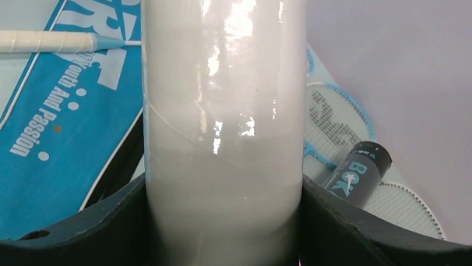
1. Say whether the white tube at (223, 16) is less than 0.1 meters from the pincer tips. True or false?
True.
